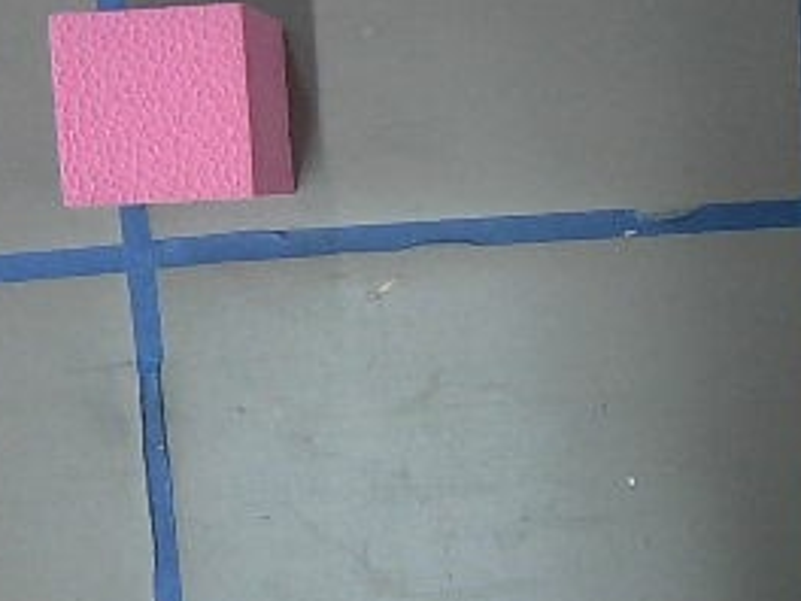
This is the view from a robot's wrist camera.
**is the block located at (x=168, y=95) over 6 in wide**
No

